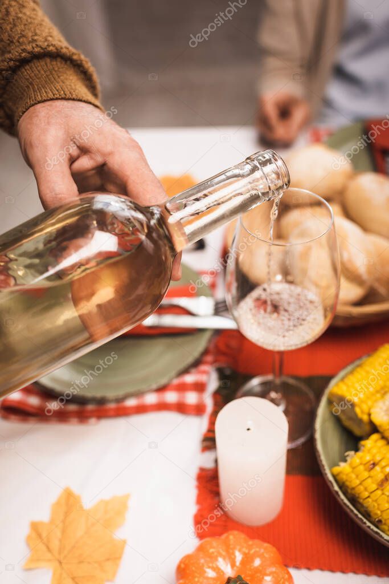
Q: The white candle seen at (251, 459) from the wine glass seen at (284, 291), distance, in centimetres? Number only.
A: 14.6
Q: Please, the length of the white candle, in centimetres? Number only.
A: 9.7
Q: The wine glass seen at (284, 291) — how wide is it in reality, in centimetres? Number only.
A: 8.9
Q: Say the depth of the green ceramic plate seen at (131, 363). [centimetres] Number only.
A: 74.0
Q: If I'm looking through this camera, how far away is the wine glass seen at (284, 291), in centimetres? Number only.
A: 67.7
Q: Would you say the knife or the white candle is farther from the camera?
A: knife
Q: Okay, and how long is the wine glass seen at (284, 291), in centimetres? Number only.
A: 20.9
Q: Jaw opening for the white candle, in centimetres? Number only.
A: 5.2
